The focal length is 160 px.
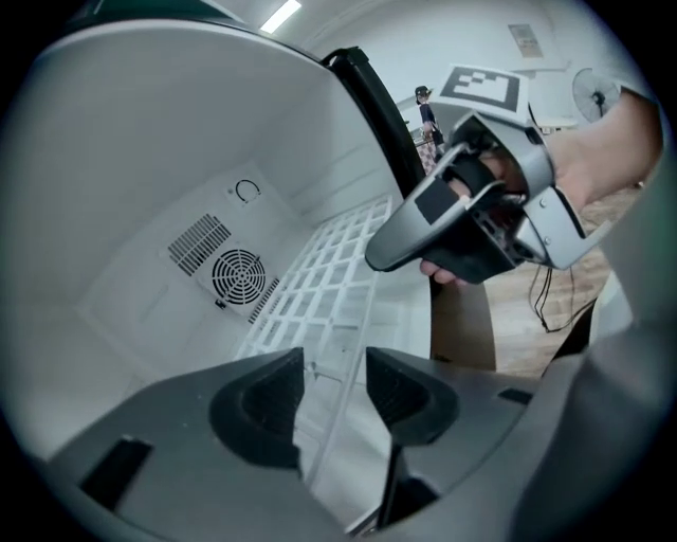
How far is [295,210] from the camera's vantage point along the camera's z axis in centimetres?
30.8

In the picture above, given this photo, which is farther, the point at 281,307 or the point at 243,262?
the point at 243,262

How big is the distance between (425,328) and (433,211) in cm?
25.9

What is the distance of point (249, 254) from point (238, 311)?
0.088 meters

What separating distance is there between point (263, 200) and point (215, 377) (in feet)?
0.961

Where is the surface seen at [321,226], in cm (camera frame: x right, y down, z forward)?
(-3.4, -8.9, 31.5)

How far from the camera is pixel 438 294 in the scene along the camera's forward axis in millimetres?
345

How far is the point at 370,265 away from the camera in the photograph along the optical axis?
13.1 cm

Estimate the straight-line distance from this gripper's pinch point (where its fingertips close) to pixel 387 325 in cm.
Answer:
23.3

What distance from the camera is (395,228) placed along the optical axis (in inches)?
4.06

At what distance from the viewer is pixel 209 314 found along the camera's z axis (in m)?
0.173

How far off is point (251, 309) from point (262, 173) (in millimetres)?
248

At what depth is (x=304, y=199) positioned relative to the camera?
11.22 inches

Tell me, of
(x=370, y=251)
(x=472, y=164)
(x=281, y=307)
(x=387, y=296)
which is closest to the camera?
(x=472, y=164)

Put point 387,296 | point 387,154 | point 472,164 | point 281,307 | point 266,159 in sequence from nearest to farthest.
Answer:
point 472,164
point 281,307
point 387,154
point 266,159
point 387,296

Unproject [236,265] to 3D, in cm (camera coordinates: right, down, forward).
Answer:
(-14.6, -0.7, 20.8)

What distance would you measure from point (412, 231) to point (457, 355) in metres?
0.296

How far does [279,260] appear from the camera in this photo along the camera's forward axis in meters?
0.275

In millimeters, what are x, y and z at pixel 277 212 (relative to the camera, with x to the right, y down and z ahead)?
(-115, -111, 287)

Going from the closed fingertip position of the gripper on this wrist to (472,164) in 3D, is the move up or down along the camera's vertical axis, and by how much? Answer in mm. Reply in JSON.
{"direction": "up", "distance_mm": 116}

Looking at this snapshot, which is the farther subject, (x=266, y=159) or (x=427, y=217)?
(x=266, y=159)

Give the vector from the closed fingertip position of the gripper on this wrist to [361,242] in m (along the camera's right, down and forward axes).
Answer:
(0.014, -0.079, 0.039)

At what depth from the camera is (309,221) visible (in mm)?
322

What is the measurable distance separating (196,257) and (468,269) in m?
0.292

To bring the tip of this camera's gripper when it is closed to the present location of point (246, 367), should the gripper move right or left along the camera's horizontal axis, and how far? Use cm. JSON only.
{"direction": "left", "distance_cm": 4.6}

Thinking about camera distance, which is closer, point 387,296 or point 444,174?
point 444,174

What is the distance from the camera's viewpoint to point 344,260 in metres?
0.142
